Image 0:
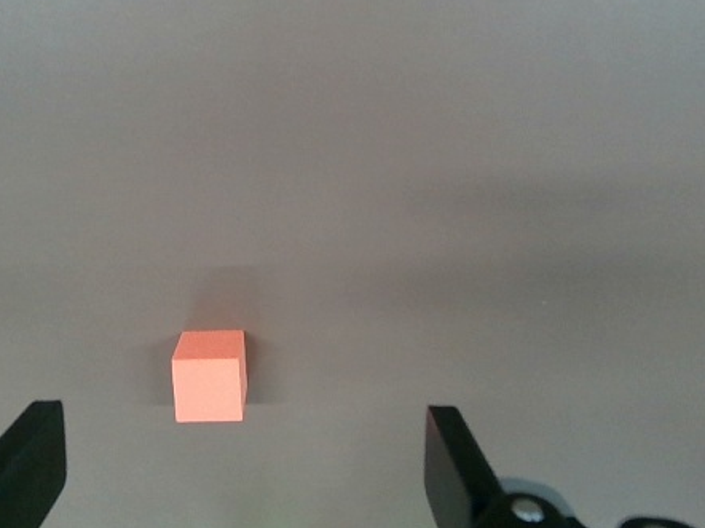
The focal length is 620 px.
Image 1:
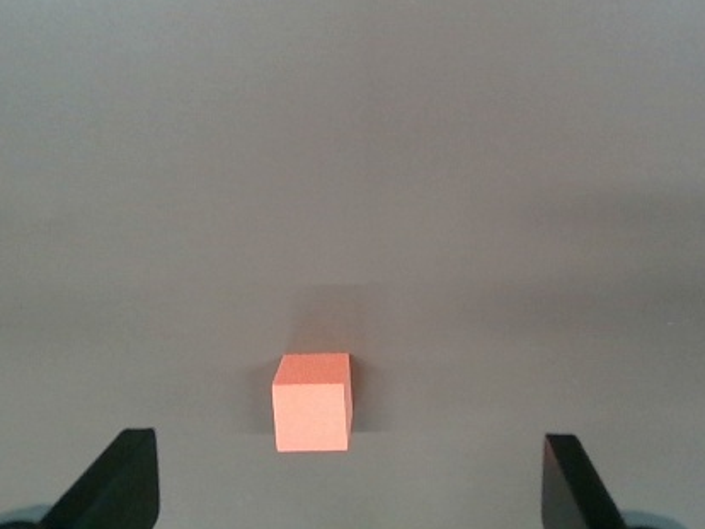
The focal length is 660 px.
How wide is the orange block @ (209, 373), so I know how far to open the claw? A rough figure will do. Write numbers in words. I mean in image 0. sixty-seven millimetres
